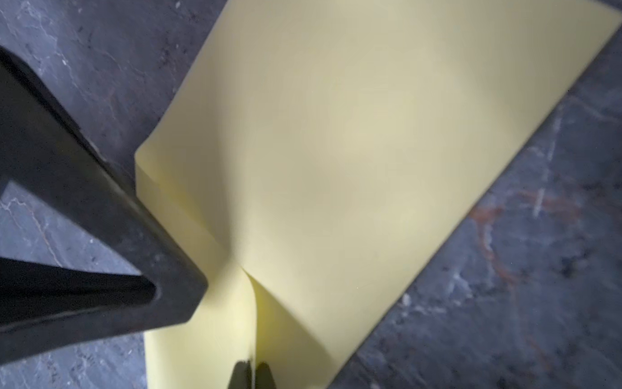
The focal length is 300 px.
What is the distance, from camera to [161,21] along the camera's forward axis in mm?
112

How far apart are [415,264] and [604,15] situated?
0.234 ft

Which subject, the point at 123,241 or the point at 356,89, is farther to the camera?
the point at 356,89

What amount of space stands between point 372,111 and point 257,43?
45mm

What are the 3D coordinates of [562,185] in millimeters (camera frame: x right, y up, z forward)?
(60, 2, 88)

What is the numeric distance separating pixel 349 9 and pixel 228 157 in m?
0.06

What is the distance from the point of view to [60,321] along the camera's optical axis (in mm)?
62

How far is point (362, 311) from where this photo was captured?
0.09m

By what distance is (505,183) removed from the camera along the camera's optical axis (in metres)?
0.09

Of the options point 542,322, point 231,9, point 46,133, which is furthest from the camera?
point 231,9

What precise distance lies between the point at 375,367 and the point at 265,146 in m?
0.07

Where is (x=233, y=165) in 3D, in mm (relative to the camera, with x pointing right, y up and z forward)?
(-27, 9, 101)

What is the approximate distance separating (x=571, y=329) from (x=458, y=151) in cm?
4.7

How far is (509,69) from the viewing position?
0.09 m

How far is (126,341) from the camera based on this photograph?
0.345ft

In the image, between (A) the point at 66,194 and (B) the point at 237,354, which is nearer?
(A) the point at 66,194

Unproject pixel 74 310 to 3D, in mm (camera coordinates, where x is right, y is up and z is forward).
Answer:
(-58, -27, 65)

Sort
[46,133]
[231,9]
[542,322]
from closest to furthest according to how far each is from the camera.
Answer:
[46,133]
[542,322]
[231,9]

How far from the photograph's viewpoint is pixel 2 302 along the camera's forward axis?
0.193ft

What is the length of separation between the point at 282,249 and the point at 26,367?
0.429ft

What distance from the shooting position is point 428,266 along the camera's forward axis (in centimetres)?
9.1

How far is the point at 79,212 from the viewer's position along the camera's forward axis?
56 millimetres

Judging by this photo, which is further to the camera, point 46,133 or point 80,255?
point 80,255
